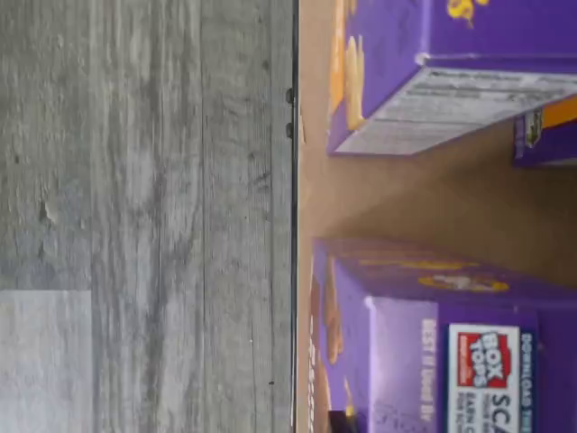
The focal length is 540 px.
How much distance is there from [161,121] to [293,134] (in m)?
0.107

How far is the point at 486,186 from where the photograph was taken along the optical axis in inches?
12.18

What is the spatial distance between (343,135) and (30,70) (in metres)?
0.248

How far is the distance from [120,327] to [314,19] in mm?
237

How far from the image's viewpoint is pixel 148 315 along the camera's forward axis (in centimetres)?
37.6

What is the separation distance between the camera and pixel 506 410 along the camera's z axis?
113 millimetres

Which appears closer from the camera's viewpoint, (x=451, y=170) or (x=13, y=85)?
(x=451, y=170)

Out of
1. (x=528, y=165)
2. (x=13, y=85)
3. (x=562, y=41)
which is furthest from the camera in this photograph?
(x=13, y=85)

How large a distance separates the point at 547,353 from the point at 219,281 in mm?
285

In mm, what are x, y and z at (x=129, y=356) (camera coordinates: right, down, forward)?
(-115, 90, 376)

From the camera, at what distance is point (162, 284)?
376mm

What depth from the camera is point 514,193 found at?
310mm

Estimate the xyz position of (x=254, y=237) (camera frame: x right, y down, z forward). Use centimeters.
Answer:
(-2.9, 0.8, 37.7)

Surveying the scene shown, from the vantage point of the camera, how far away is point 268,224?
37.7 cm

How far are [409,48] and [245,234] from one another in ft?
0.890

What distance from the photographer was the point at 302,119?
308 mm

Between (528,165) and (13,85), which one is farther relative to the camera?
(13,85)

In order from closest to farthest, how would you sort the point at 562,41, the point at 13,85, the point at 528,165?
1. the point at 562,41
2. the point at 528,165
3. the point at 13,85

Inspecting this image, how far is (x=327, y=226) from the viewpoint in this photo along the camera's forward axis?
310 millimetres

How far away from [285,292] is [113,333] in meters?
0.121

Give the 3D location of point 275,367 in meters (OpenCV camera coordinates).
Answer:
(-0.015, 0.099, 0.382)

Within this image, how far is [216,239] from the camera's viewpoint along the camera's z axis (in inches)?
14.81

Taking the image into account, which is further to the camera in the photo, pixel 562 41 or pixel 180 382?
pixel 180 382
